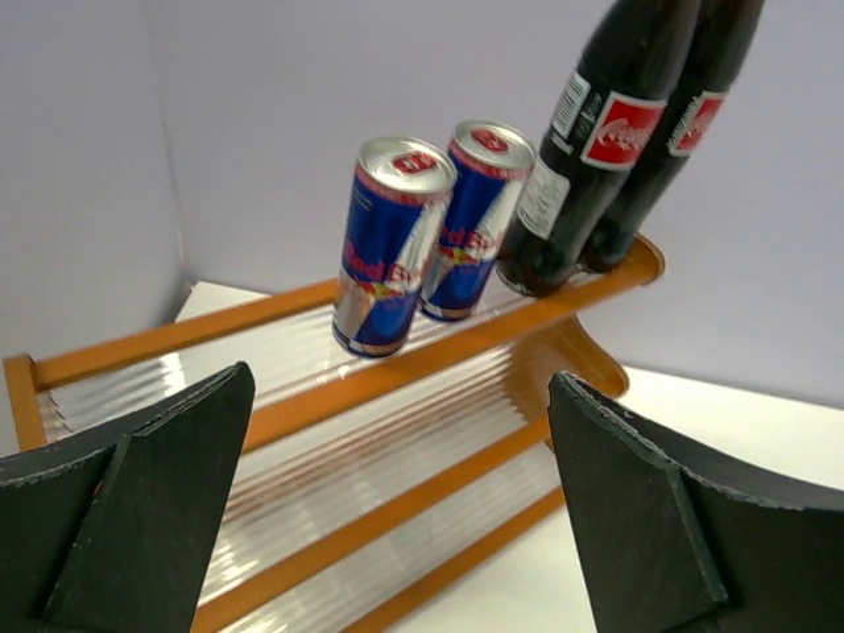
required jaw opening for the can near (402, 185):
0.05 m
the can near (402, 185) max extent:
0.14 m
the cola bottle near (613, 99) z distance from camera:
0.30 m
